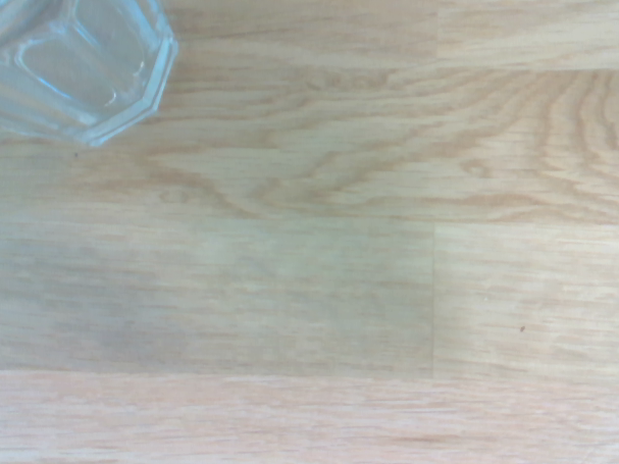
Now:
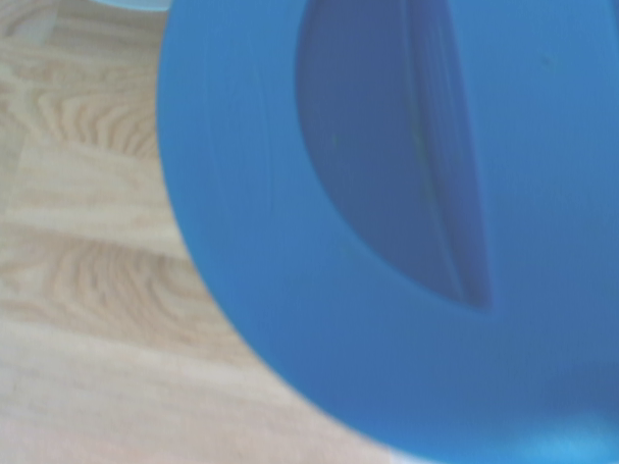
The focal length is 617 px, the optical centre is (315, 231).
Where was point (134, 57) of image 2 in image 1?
out of view
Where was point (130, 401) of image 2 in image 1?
out of view
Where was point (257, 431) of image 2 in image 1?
out of view
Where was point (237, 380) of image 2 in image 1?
out of view
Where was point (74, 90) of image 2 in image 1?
out of view
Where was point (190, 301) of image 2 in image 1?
out of view
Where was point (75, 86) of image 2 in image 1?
out of view
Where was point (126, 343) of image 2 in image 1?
out of view
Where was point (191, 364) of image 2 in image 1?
out of view
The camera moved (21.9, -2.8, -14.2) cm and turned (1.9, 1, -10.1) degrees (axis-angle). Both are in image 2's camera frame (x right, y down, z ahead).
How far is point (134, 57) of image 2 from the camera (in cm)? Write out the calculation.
Same point in image 1: out of view, so can't triangulate
Depth by eye ≈ 31.4 cm
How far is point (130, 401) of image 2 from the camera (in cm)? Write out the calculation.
Same point in image 1: out of view, so can't triangulate
Depth by eye ≈ 30.3 cm
